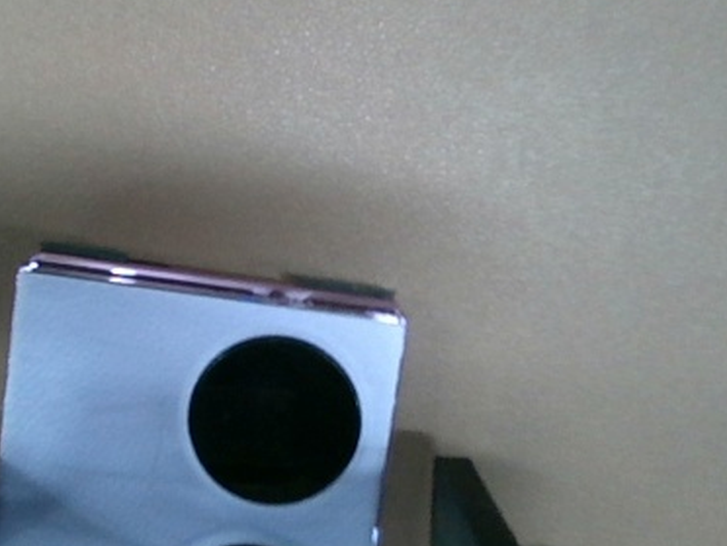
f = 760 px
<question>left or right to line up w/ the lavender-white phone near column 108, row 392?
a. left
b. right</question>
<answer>a</answer>
